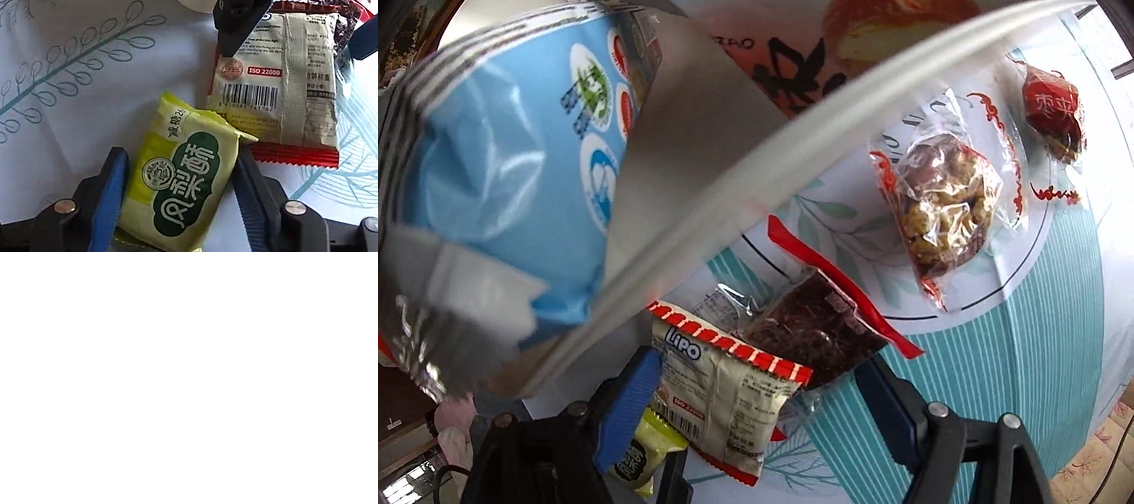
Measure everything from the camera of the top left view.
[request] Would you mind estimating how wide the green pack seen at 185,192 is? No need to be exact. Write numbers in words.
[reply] Four centimetres.
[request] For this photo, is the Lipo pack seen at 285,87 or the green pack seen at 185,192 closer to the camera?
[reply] The green pack.
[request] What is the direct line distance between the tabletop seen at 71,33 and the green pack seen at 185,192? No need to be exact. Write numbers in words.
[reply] Twelve centimetres.
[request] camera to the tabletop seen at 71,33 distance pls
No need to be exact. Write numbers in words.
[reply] Sixteen centimetres.
